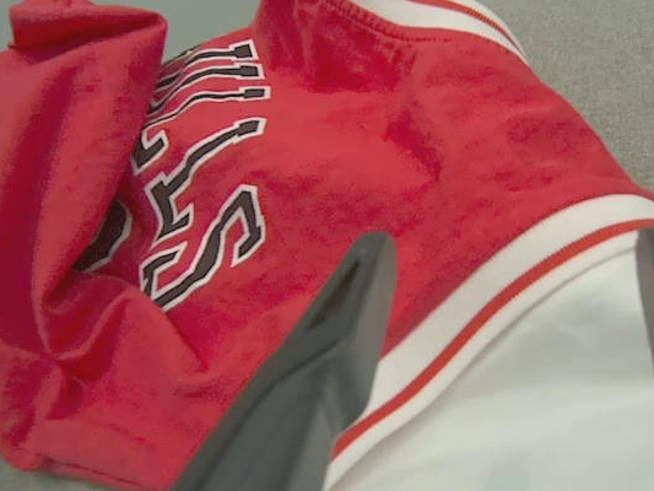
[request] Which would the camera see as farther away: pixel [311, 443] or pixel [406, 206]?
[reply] pixel [406, 206]
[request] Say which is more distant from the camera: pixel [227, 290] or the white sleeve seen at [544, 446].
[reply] pixel [227, 290]
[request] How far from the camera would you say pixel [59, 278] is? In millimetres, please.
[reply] about 237 millimetres
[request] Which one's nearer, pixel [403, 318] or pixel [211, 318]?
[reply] pixel [403, 318]
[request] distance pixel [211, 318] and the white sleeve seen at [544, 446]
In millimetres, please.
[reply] about 121 millimetres
